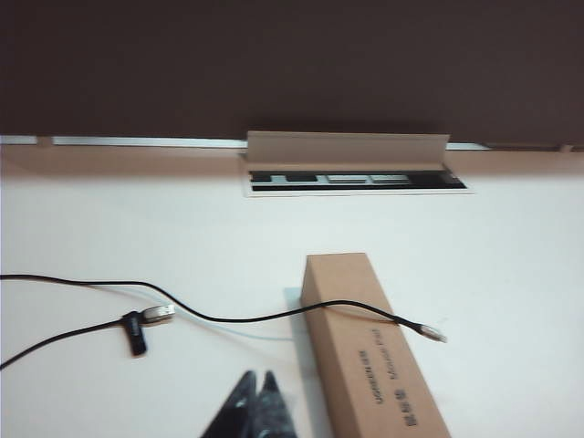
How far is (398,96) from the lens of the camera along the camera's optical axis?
715mm

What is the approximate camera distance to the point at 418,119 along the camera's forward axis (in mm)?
757

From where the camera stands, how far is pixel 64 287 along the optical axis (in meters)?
0.441

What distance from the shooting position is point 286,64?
64.1cm

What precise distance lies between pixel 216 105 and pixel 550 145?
0.691m

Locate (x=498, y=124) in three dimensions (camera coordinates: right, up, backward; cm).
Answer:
(38.2, 18.4, -80.0)

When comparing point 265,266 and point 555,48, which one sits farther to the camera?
point 555,48

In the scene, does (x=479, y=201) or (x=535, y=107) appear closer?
(x=479, y=201)

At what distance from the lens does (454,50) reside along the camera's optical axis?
67.7 cm

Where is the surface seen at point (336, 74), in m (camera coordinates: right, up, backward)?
(0.059, 0.235, -0.668)

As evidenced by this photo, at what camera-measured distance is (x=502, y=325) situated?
1.557ft

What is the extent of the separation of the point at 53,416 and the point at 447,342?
0.375 metres

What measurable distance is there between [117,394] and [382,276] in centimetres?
31.4

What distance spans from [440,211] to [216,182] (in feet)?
1.159

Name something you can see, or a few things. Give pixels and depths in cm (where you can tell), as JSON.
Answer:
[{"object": "black charging cable", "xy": [238, 320]}, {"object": "black clip", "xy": [138, 331], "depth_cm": 39.8}]

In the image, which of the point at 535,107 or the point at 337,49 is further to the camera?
the point at 535,107

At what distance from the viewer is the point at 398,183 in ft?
2.329

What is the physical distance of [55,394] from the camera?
349mm
